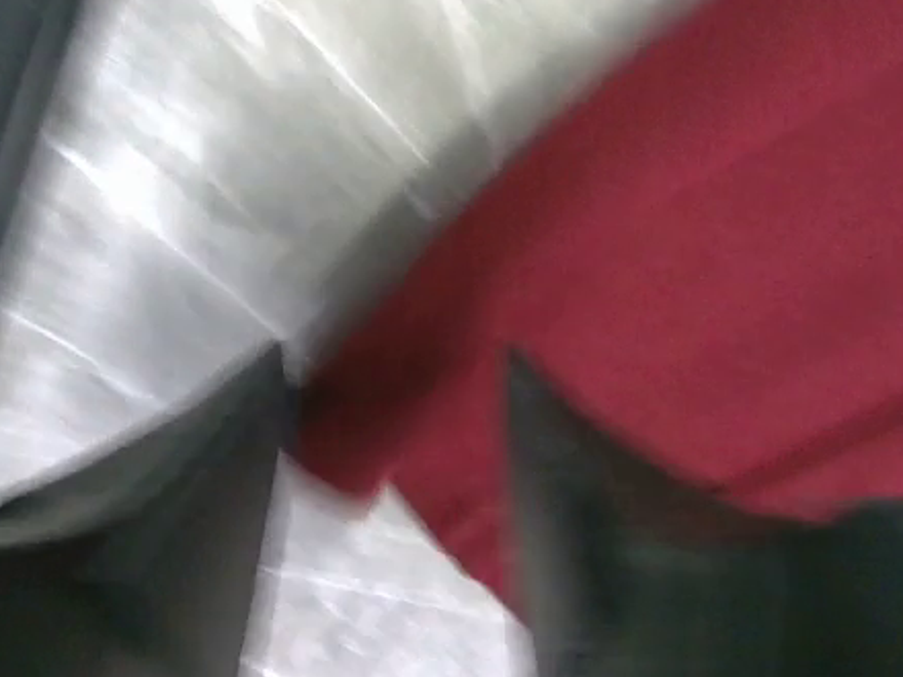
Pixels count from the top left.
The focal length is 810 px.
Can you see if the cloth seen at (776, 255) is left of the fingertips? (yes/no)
No
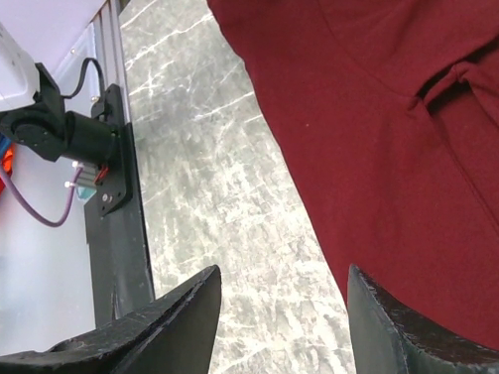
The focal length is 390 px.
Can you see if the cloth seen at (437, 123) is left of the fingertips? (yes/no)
No
